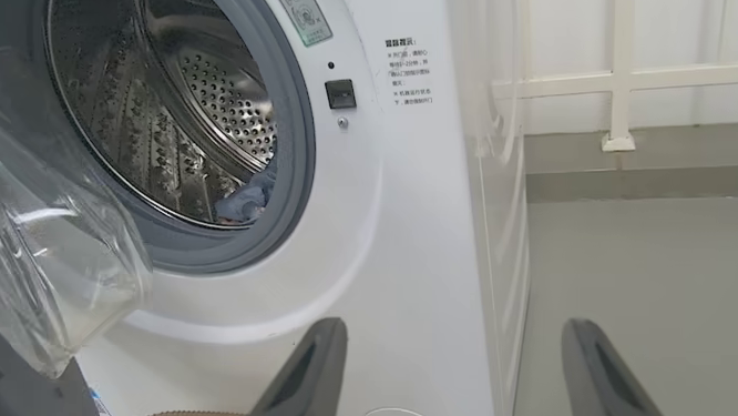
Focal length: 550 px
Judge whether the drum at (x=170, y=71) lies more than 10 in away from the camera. Yes.
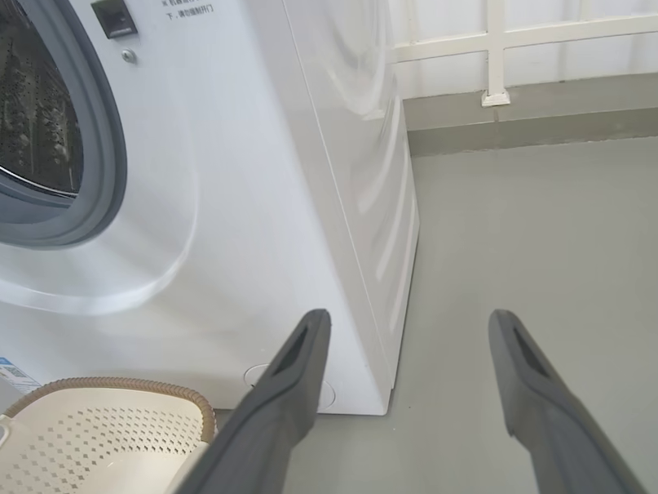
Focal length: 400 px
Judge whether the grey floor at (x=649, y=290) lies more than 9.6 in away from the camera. Yes.
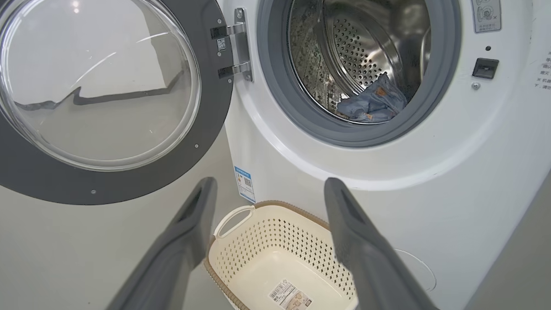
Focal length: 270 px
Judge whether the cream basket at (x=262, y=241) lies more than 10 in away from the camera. Yes.
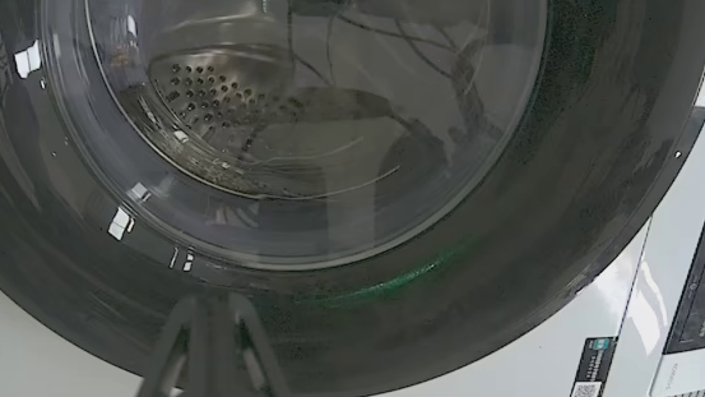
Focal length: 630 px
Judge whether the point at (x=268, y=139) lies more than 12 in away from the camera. Yes.
